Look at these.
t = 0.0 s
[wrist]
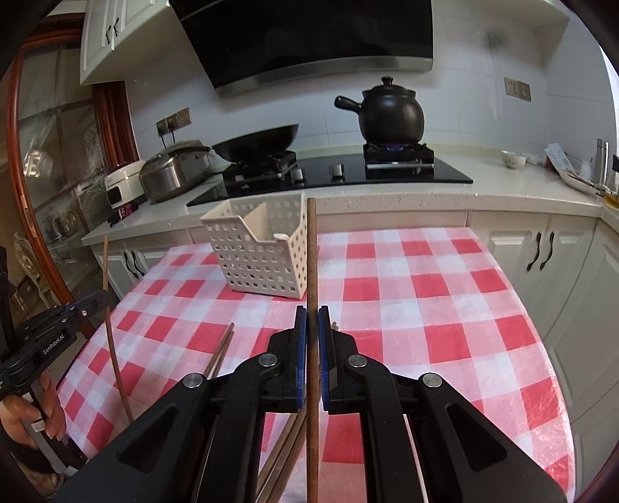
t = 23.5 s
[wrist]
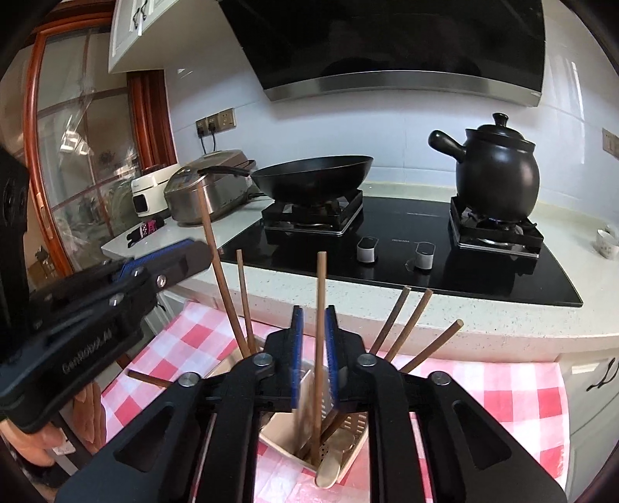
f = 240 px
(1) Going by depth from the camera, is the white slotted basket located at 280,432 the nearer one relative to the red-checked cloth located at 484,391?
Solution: Yes.
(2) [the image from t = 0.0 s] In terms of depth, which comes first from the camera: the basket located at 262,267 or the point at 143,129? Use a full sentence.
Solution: Comparing the basket located at 262,267 with the point at 143,129, the nearer to the camera is the basket located at 262,267.
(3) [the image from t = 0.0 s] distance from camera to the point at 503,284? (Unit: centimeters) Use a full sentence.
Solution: From the lens, the point at 503,284 is about 30.2 cm away.
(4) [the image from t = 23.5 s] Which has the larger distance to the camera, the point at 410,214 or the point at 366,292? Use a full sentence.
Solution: Measured from the camera, the farther of the point at 410,214 and the point at 366,292 is the point at 410,214.
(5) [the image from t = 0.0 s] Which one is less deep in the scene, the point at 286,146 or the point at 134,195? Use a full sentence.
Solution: Comparing how far the point at 286,146 and the point at 134,195 are from the camera, the nearer is the point at 286,146.
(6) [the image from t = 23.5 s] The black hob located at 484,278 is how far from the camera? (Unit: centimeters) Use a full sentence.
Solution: In camera coordinates, the black hob located at 484,278 has a depth of 33.2 cm.
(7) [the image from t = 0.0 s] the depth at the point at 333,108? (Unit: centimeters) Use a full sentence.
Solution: The picture puts the point at 333,108 at a depth of 88.1 cm.
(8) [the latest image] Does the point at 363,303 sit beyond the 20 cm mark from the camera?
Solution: Yes.
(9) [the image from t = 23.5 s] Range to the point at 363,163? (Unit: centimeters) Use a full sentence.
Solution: The depth of the point at 363,163 is 46.2 cm.
